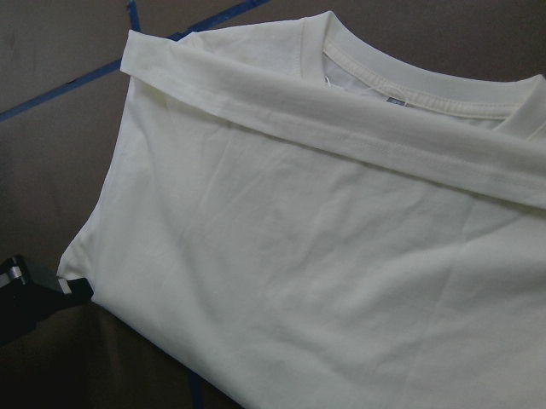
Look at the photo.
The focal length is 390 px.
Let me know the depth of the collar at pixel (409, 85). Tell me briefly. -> About 11.9 inches from the camera.
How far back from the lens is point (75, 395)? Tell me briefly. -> About 15.4 inches from the camera.
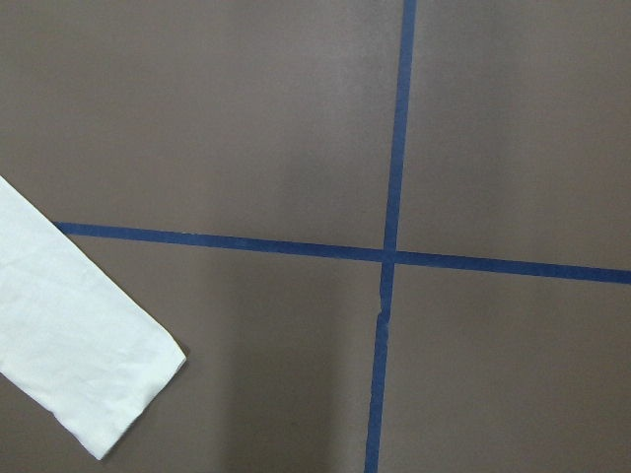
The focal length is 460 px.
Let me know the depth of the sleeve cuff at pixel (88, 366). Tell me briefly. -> About 15.1 inches from the camera.
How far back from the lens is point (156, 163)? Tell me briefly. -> About 15.4 inches from the camera.
